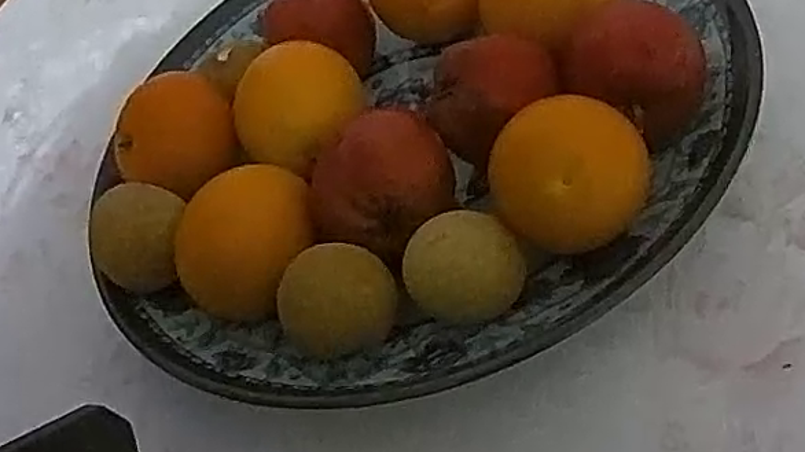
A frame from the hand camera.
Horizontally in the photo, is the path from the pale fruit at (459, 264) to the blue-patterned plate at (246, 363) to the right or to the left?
left
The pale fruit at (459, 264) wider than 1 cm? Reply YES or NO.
YES
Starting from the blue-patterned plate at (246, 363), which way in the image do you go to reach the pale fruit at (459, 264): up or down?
up
